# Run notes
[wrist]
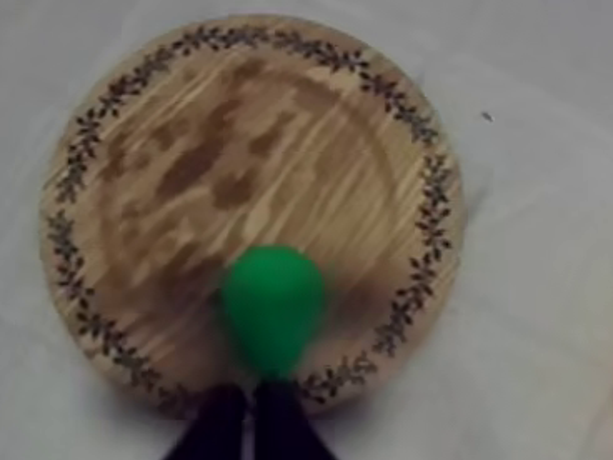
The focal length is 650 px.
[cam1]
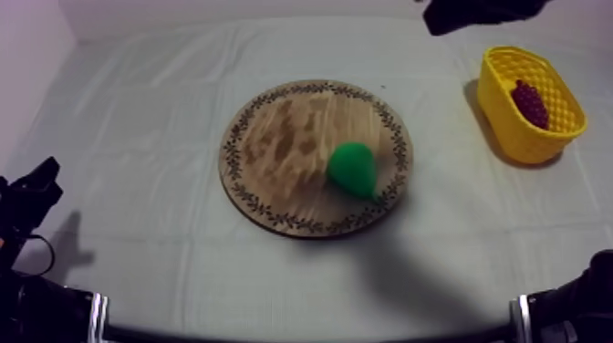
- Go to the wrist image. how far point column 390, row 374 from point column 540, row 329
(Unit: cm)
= 11.6
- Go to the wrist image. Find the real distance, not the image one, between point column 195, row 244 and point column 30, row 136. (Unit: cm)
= 16.4
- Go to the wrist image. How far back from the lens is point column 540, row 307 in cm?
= 44.1
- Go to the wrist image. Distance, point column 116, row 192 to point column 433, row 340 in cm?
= 24.9
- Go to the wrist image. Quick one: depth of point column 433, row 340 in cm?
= 43.5
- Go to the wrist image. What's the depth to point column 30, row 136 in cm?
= 47.4
